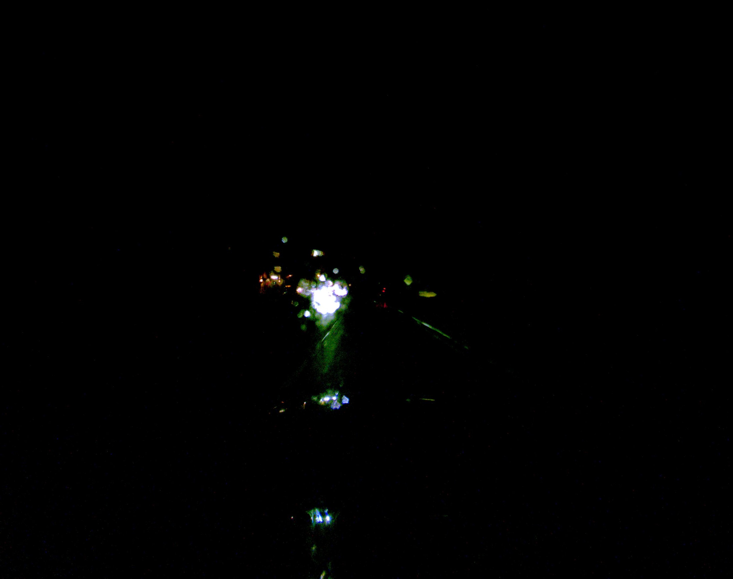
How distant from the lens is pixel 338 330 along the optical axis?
10573 millimetres

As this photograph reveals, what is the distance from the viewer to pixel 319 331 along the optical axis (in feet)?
33.6

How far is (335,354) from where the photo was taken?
6958mm

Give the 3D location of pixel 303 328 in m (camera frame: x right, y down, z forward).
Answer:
(-2.78, 1.62, 11.15)

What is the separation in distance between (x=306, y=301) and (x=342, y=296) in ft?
146

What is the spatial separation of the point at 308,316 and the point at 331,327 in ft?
19.1

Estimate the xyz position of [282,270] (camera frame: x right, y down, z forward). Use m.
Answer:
(-22.47, -4.18, 69.05)

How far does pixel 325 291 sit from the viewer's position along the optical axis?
60459 millimetres

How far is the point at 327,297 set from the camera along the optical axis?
60274 mm

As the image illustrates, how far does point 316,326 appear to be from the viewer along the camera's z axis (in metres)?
11.4

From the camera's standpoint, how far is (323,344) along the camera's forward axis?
25.4 feet

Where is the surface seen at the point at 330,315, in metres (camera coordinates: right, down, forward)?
(-2.63, 1.71, 17.40)

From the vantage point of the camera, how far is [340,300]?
253 feet

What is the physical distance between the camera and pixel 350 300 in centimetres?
7739
